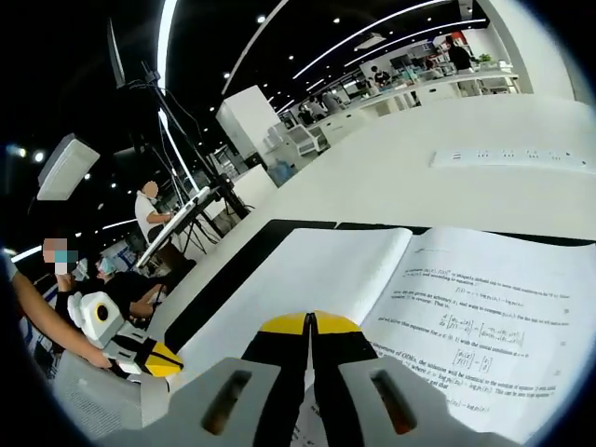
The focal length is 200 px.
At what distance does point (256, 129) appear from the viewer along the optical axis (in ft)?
12.770

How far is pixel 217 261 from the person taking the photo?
383 mm

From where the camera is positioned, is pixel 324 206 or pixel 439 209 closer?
pixel 439 209

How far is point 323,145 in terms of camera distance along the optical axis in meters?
2.973

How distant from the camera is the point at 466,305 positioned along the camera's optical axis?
74 millimetres

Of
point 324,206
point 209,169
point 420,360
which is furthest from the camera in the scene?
point 209,169

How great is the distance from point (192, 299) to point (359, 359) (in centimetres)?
34.7

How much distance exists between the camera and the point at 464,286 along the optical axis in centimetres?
8.3

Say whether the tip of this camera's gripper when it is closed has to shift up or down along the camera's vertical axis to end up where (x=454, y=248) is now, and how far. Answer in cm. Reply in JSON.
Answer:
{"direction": "up", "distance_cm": 4.8}

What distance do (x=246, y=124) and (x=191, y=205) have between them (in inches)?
165.35

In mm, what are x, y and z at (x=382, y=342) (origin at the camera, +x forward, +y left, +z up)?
(89, -42, -63)

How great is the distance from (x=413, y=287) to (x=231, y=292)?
8.97 inches

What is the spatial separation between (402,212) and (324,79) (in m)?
6.021

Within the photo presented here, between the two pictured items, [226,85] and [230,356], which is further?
[226,85]

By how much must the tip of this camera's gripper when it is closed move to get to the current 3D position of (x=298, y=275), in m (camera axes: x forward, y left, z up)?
(0.070, 0.012, 0.014)

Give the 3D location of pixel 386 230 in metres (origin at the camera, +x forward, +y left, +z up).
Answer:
(0.169, -0.073, -0.002)

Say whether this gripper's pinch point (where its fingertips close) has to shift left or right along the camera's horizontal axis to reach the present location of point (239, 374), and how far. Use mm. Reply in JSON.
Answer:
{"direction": "left", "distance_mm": 26}

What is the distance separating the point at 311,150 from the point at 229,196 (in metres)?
2.655

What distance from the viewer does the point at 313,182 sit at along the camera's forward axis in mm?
442

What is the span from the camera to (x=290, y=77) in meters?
4.156

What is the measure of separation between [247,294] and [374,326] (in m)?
0.166

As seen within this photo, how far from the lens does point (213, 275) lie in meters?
0.335

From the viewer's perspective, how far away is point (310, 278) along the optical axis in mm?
179

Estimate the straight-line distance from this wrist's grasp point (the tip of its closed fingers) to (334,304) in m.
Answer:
0.020

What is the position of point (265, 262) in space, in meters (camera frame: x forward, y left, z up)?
(0.262, 0.055, -0.047)

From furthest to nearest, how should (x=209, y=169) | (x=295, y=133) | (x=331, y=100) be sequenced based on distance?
(x=331, y=100) > (x=295, y=133) > (x=209, y=169)

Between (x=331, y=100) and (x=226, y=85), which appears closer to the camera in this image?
(x=226, y=85)
